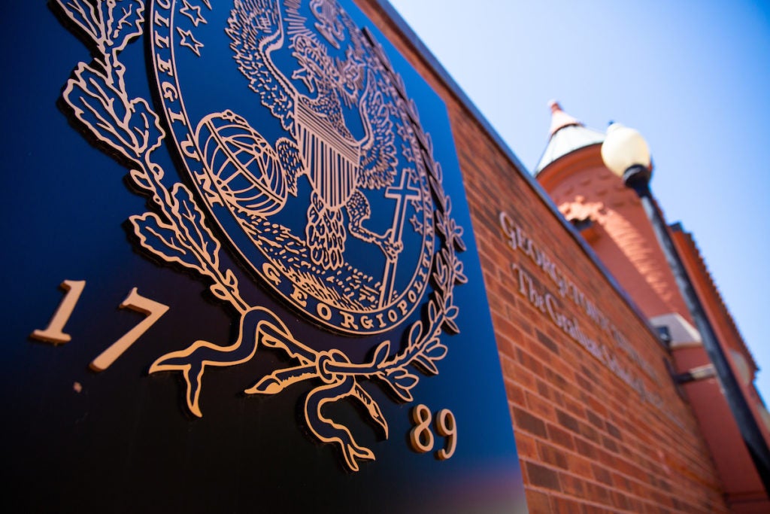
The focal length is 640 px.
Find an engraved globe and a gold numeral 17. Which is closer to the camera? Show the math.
Engraved globe: pixel (242, 165), depth ≈ 151.1 cm
Gold numeral 17: pixel (117, 345), depth ≈ 114.6 cm
Compare the depths: 114.6 < 151.1
Answer: gold numeral 17
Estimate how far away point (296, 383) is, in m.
1.408
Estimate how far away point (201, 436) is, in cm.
120.7
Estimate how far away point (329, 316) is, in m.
1.555
